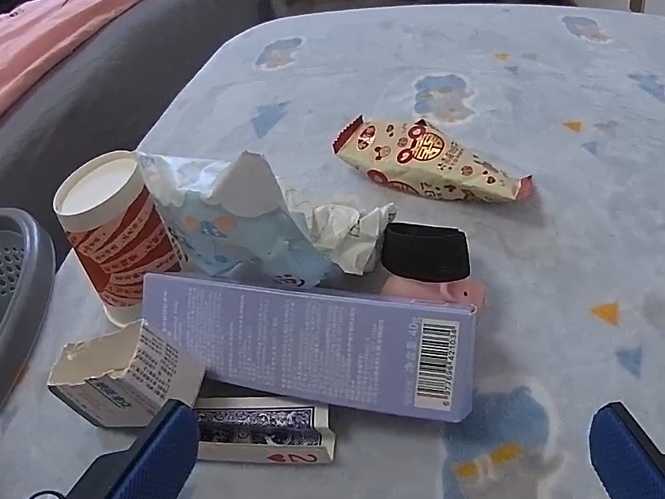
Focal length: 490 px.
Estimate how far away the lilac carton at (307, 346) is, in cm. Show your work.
Actual span ~ 4.5 cm
Edges: (301, 398), (315, 289)
Apparent span = sqrt((315 - 301)**2 + (398 - 289)**2) = 110 px
Distance = focal length * actual span / apparent span = 490 * 4.5 / 110 = 20.0 cm
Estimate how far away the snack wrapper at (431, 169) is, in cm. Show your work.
Actual span ~ 4.0 cm
Edges: (422, 196), (444, 135)
Apparent span = sqrt((444 - 422)**2 + (196 - 135)**2) = 65 px
Distance = focal length * actual span / apparent span = 490 * 4.0 / 65 = 30.2 cm
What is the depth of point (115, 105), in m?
0.610
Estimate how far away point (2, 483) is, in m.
0.183
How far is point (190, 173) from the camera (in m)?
0.181
